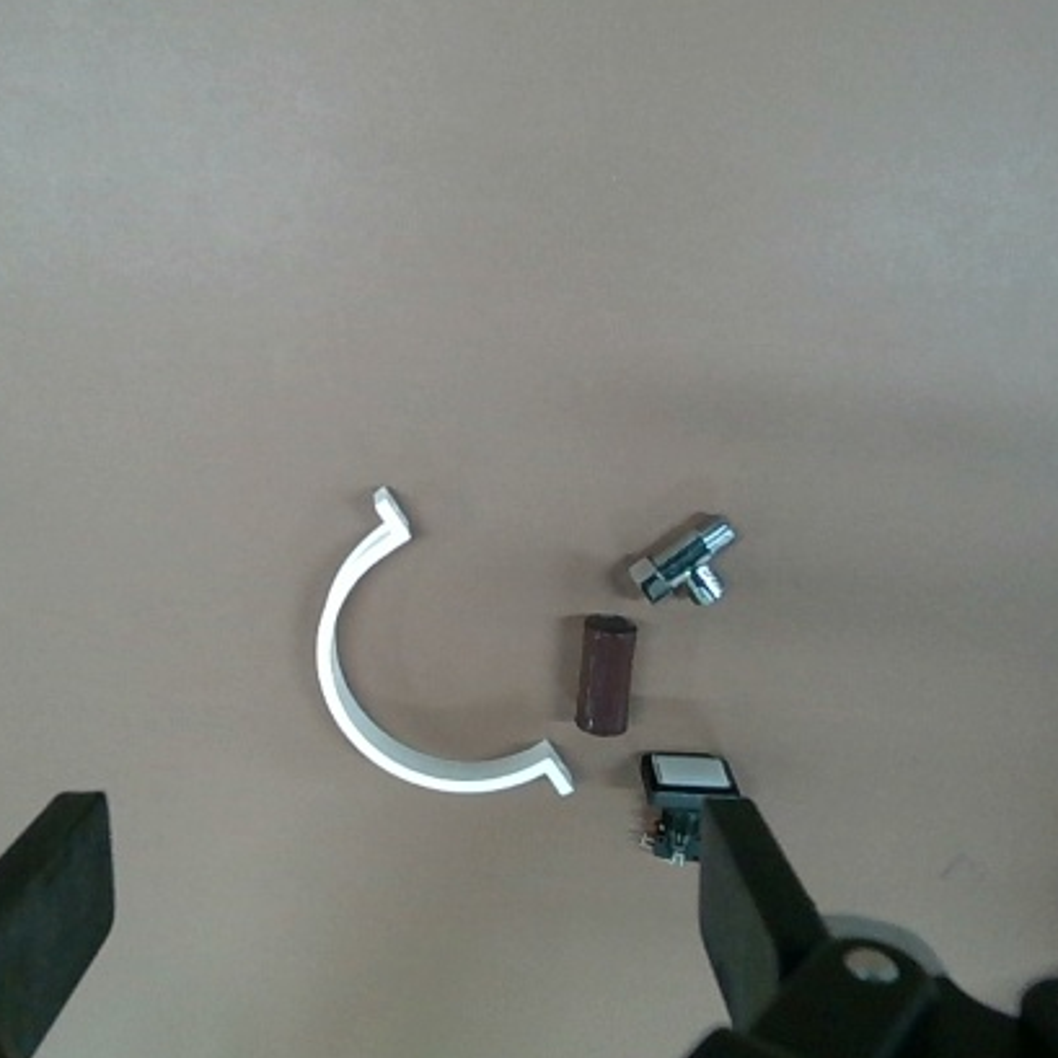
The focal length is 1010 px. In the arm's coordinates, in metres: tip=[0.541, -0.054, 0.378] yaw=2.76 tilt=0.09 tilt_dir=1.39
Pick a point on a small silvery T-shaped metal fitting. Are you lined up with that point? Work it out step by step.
Small silvery T-shaped metal fitting: at (689, 565)
Spot straight below the gripper: (437, 468)
Gap right in the image ≈ 0.134 m
Gap up in the image ≈ -0.053 m
Image right, in the arm's axes = (cos(yaw), sin(yaw)) = (cos(2.76), sin(2.76)) = (-0.928, 0.372)
Image up, in the arm's axes = (-sin(yaw), cos(yaw)) = (-0.372, -0.928)
Move = gap right × image right + gap up × image up = 0.134 × (-0.928, 0.372) + (-0.053) × (-0.372, -0.928) = (-0.105, 0.099) m
Target = tip + move = (0.541, -0.054) + (-0.105, 0.099) = (0.436, 0.045) m
Distance to move = √((-0.105)² + 0.099²) = 0.144 m
Lined up (within 0.02 m)? 0.144 ≥ 0.02, so no
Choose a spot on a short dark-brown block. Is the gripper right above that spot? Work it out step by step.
Short dark-brown block: at (601, 676)
Spot straight below the gripper: (437, 468)
Gap right in the image ≈ 0.086 m
Gap up in the image ≈ -0.112 m
Image right, in the arm's axes = (cos(yaw), sin(yaw)) = (cos(2.76), sin(2.76)) = (-0.928, 0.372)
Image up, in the arm's axes = (-sin(yaw), cos(yaw)) = (-0.372, -0.928)
Move = gap right × image right + gap up × image up = 0.086 × (-0.928, 0.372) + (-0.112) × (-0.372, -0.928) = (-0.038, 0.136) m
Target = tip + move = (0.541, -0.054) + (-0.038, 0.136) = (0.503, 0.082) m
Distance to move = √((-0.038)² + 0.136²) = 0.141 m
Lined up (within 0.02 m)? 0.141 ≥ 0.02, so no
